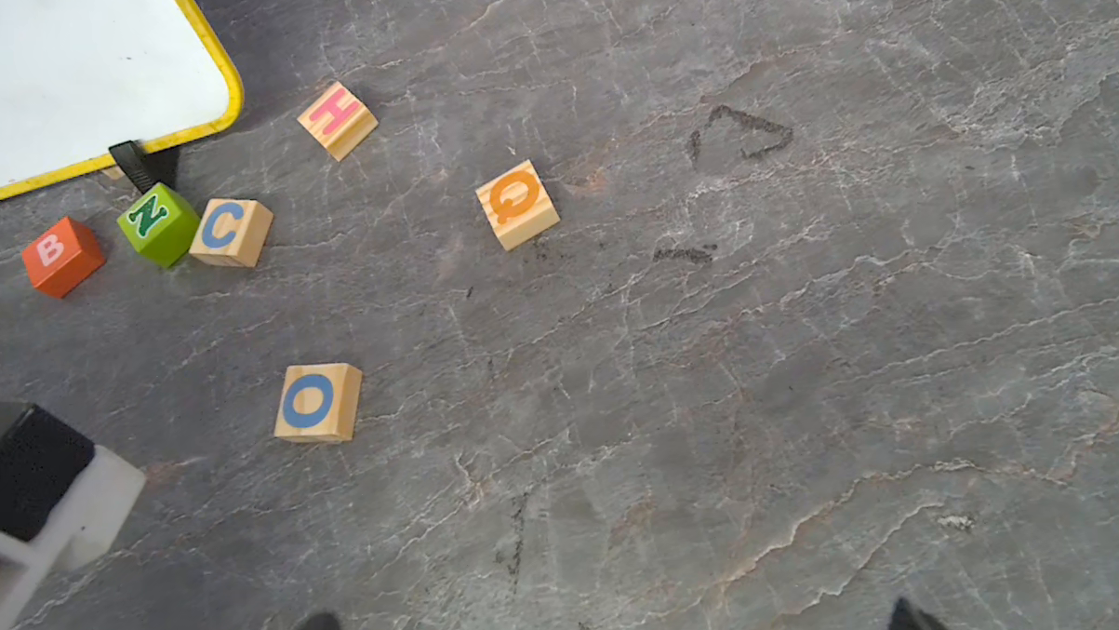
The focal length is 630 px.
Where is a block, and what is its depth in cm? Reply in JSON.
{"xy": [320, 397], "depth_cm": 27.7}
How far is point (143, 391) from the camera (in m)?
0.31
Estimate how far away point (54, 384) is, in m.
0.32
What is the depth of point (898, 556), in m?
0.23
